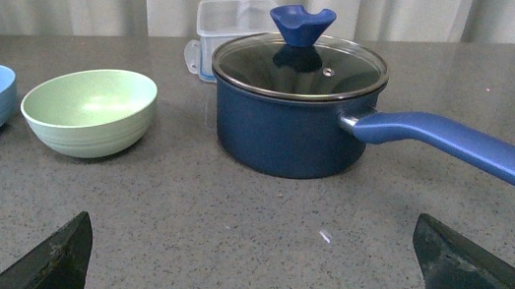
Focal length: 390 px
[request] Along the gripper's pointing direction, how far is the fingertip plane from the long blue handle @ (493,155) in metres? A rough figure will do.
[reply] 0.13
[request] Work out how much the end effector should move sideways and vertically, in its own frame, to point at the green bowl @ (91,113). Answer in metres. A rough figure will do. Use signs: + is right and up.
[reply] [-0.15, -0.14]
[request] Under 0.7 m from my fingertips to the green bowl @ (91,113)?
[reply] yep
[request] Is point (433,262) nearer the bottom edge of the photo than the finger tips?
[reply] yep
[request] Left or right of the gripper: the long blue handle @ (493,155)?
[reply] right
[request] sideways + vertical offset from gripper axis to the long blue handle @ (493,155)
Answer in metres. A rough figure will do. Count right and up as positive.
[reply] [0.16, -0.06]
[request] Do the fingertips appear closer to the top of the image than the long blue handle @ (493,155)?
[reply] nope
